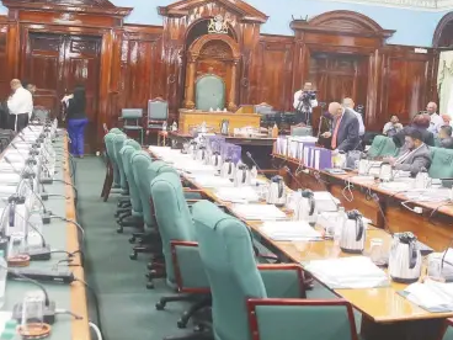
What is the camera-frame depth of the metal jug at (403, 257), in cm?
275.4
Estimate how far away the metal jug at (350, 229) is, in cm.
320.5
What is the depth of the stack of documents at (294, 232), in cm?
353.3
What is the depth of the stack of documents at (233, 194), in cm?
473.4
